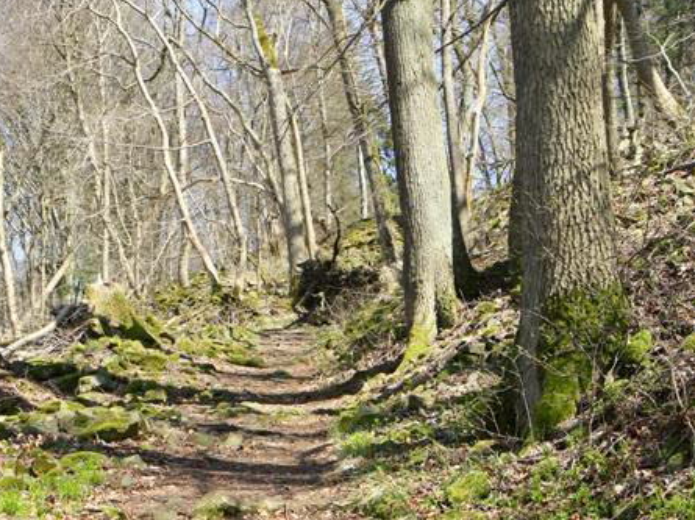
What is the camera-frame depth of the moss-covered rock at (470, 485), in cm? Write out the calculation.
Edges: (445, 488), (491, 488)
Physical span parallel to the image plane ≈ 32.5 cm
Apparent span = 491 − 445 = 46 px
Focal length ≈ 990 px
Distance from the camera = focal length × physical span / apparent span = 990 × 32.5 / 46 = 699.5 cm
